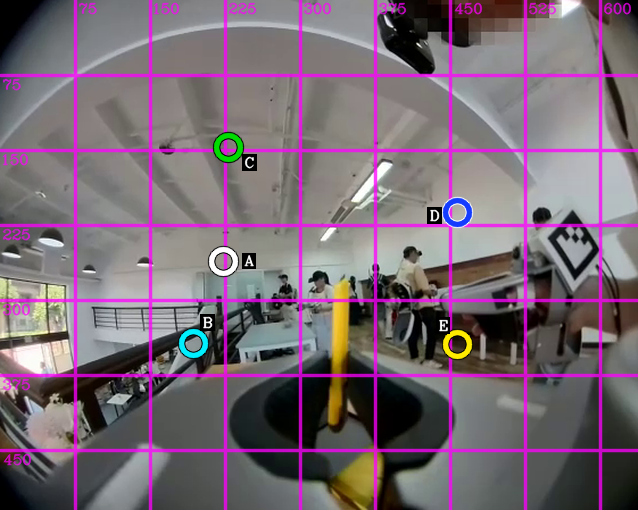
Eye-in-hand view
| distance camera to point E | 7.1 ft. |
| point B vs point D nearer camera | Point D. |
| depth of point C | 7.9 ft. |
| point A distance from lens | 18.5 ft. |
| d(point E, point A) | 22.3 ft. |
